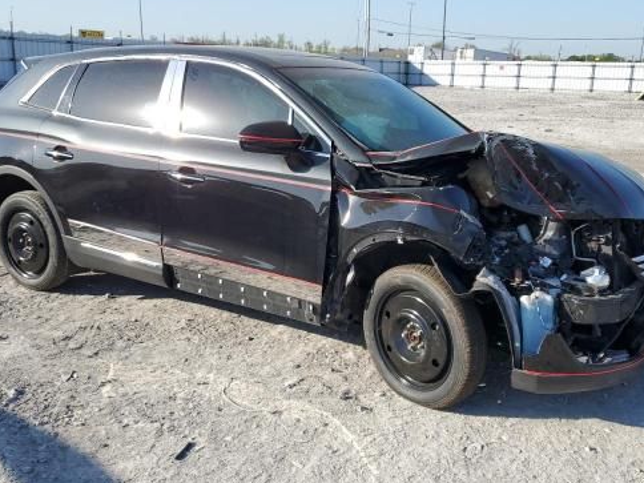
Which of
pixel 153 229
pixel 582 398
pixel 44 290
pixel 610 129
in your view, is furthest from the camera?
pixel 610 129

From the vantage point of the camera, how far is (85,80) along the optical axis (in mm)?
5171

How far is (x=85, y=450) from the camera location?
3374 millimetres

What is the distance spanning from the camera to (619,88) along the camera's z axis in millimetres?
42511

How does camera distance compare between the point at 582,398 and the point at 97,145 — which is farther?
the point at 97,145

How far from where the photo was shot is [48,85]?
5.39 meters

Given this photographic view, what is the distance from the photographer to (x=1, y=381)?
4.07m

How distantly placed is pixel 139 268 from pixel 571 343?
2923 millimetres

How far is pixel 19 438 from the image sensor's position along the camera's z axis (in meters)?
3.47

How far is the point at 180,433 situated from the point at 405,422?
1172 millimetres

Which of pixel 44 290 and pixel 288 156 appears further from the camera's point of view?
pixel 44 290

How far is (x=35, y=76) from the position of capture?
5533 millimetres

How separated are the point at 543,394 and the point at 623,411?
0.46 meters

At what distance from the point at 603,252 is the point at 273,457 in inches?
78.2

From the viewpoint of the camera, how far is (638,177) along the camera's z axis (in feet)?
14.2

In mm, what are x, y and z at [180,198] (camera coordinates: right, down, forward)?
(-922, -278, 4495)

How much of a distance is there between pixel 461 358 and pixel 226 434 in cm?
126

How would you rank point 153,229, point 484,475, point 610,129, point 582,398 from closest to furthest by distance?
point 484,475 → point 582,398 → point 153,229 → point 610,129

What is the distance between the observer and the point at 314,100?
4153 millimetres

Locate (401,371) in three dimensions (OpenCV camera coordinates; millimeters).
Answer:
(448, 737, 3886)

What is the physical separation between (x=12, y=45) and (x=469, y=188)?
34.6m

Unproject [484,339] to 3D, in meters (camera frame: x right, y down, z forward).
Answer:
(0.85, 0.51, 3.57)

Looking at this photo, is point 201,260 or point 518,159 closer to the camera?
point 518,159
